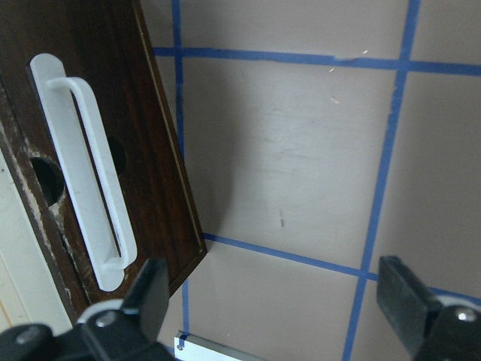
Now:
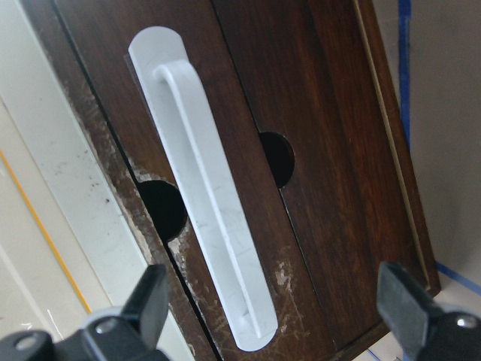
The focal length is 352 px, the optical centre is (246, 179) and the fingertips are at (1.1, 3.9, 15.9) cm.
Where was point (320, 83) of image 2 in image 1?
[137, 112]
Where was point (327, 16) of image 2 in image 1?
[138, 74]
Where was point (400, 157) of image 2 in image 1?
[179, 165]
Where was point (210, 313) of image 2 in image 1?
[80, 263]
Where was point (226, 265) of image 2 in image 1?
[94, 224]
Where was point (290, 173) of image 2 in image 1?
[124, 166]
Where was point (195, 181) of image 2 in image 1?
[75, 159]
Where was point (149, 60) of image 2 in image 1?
[44, 74]
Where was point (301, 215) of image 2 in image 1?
[132, 195]
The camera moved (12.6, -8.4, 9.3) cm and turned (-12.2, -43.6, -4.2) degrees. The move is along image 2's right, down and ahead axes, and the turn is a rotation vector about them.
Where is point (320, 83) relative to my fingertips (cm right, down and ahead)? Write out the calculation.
Same point in image 1: (137, 112)
Lens distortion: small
Without the rotation = (137, 112) rotated by (12.2, 43.6, 4.2) degrees = (434, 20)
Parallax in x = 434 - 320 = 114 px
Pixels from centre = 434 - 246 = 188 px
Depth = (focal length * move right - pixels from centre * move ahead) / parallax = (352 * 12.6 - 188 * 9.3) / 114 = (4435.2 - 1748.4) / 114 = 2686.8 / 114 = 23.6 cm
Right of the camera = (x - centre x) * depth / focal length = (320 - 246) * 23.6 / 352 = 5.0 cm
Down from the camera = (y - centre y) * depth / focal length = (83 - 179) * 23.6 / 352 = -6.4 cm
From the fingertips = (right, down, depth) - fingertips = (5.0, -6.4, 23.6) - (1.1, 3.9, 15.9) = (3.9, -10.3, 7.7) cm
Between the fingers? no
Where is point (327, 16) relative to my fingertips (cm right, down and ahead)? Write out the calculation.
Same point in image 1: (138, 74)
Lens distortion: small
Without the rotation = (138, 74) rotated by (12.2, 43.6, 4.2) degrees = (440, -29)
Parallax in x = 440 - 327 = 113 px
Pixels from centre = 440 - 246 = 194 px
Depth = (focal length * move right - pixels from centre * move ahead) / parallax = (352 * 12.6 - 194 * 9.3) / 113 = (4435.2 - 1804.2) / 113 = 2631 / 113 = 23.3 cm
Right of the camera = (x - centre x) * depth / focal length = (327 - 246) * 23.3 / 352 = 5.4 cm
Down from the camera = (y - centre y) * depth / focal length = (16 - 179) * 23.3 / 352 = -10.8 cm
From the fingertips = (right, down, depth) - fingertips = (5.4, -10.8, 23.3) - (1.1, 3.9, 15.9) = (4.3, -14.7, 7.4) cm
Between the fingers? no
